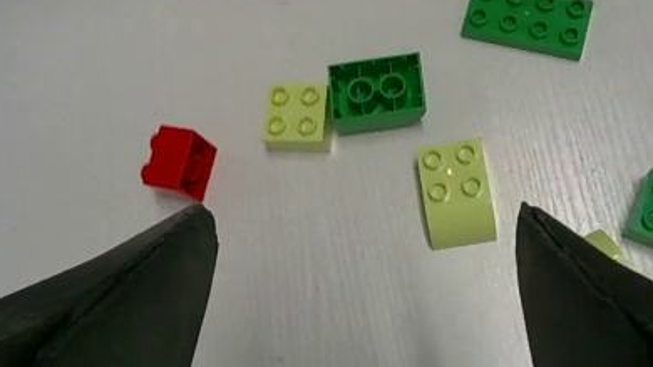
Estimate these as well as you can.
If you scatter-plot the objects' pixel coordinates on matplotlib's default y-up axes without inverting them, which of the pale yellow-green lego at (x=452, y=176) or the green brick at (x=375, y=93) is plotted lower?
the green brick
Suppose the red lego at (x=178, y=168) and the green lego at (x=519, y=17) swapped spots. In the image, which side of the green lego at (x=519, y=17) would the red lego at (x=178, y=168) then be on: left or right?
right
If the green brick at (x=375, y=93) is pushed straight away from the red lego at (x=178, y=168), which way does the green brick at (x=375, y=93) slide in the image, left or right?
right
